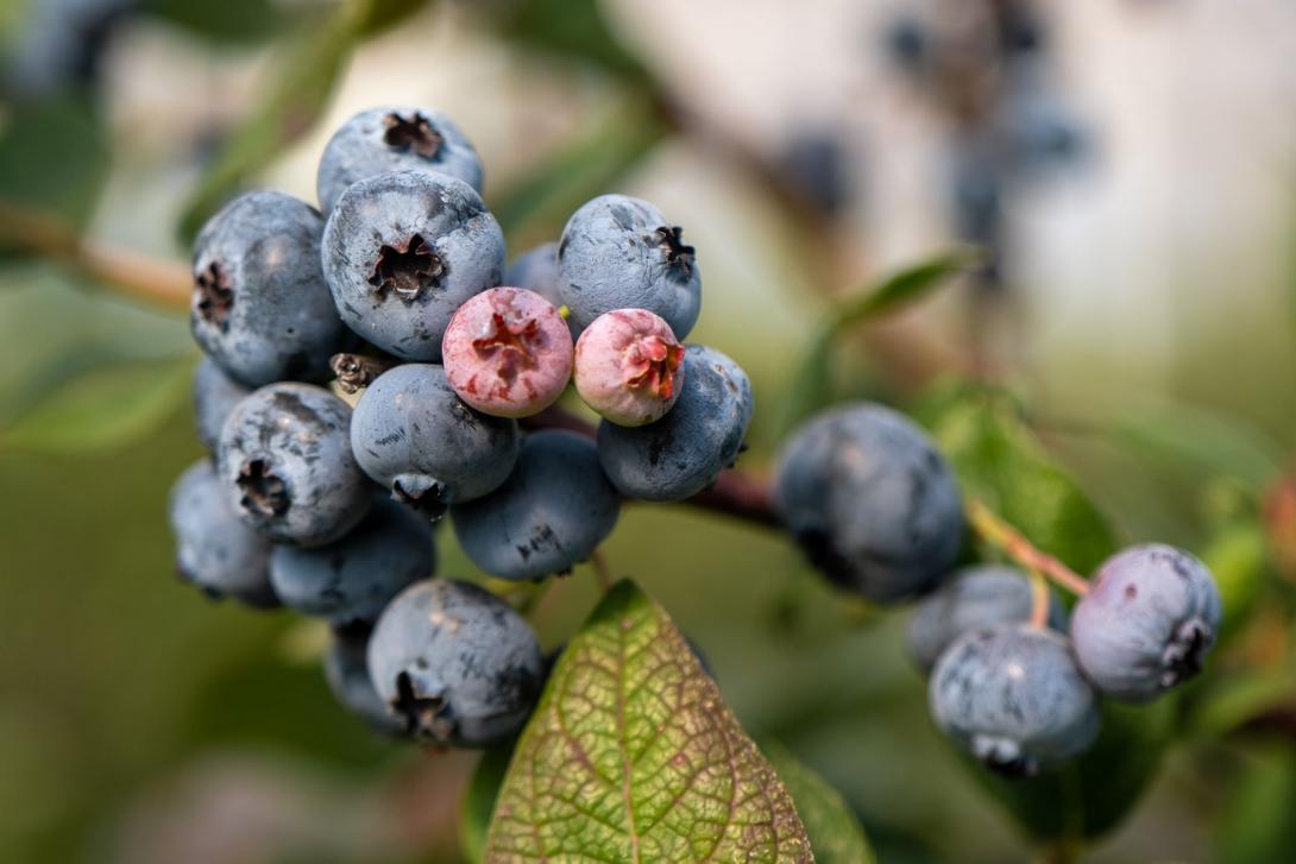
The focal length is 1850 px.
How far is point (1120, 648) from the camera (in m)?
0.152
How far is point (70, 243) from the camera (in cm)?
21.8
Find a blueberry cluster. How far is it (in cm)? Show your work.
Position in the image: (434, 411)
Endpoints: (341, 701), (476, 152)
Apparent size = sqrt((476 - 341)**2 + (701 - 152)**2) = 565 px
Actual size ~ 4.4 cm
Depth = focal length * actual size / apparent size = 1850 * 4.4 / 565 = 14.4 cm
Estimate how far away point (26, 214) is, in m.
0.221
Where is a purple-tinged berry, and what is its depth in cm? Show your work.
Position in the image: (1146, 622)
Endpoints: (1099, 691), (1191, 556)
Apparent size = sqrt((1191 - 1099)**2 + (691 - 556)**2) = 163 px
Actual size ~ 1.3 cm
Depth = focal length * actual size / apparent size = 1850 * 1.3 / 163 = 14.8 cm
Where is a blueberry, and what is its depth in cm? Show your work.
Position in the image: (264, 291)
Endpoints: (249, 193), (277, 379)
Apparent size = sqrt((277 - 249)**2 + (379 - 193)**2) = 188 px
Actual size ~ 1.5 cm
Depth = focal length * actual size / apparent size = 1850 * 1.5 / 188 = 14.8 cm
